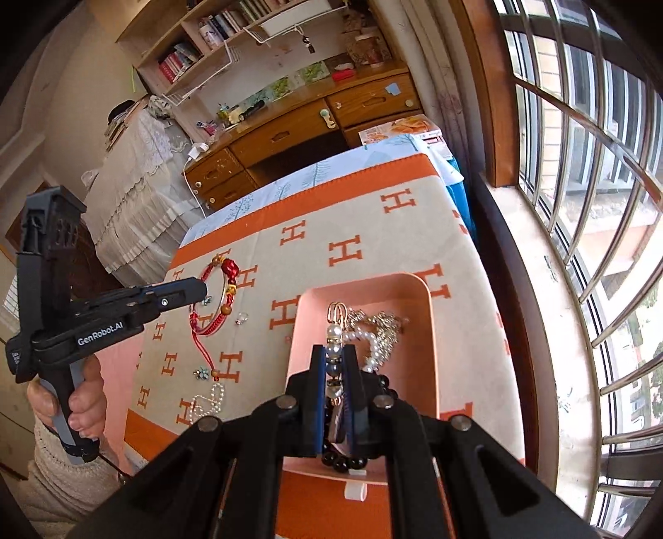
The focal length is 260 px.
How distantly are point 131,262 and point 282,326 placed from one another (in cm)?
195.4

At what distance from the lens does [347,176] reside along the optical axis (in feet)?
1.422

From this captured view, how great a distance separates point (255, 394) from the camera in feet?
0.890

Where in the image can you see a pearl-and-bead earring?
(335, 336)

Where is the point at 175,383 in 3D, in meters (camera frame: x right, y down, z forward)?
(-0.263, 0.164, 0.343)

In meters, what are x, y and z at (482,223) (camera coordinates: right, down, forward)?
(0.621, -0.257, 0.898)

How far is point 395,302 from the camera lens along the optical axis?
0.256 m

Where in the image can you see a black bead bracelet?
(344,460)

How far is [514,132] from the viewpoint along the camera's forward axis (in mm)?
518

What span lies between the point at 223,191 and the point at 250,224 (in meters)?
0.872

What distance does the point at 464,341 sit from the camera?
206mm

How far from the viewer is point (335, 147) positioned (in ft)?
3.207

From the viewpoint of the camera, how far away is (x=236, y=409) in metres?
0.270

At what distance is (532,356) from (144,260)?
2216mm

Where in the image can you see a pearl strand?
(207, 404)

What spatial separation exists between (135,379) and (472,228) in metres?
1.084

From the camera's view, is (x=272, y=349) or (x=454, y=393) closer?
(x=454, y=393)

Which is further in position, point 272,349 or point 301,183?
point 301,183

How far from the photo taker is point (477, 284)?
0.229m

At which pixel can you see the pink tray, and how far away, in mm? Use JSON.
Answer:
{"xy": [427, 299], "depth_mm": 206}

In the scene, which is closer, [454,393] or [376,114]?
[454,393]
